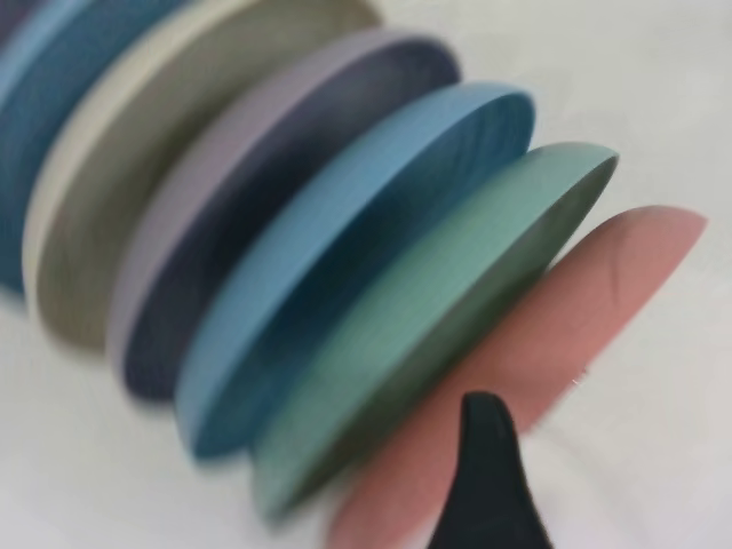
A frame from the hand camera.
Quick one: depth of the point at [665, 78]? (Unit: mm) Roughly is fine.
415
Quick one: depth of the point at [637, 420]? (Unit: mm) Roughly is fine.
382
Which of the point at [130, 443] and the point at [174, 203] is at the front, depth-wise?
point at [174, 203]
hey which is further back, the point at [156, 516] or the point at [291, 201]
point at [156, 516]
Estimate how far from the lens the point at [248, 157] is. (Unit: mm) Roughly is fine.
209
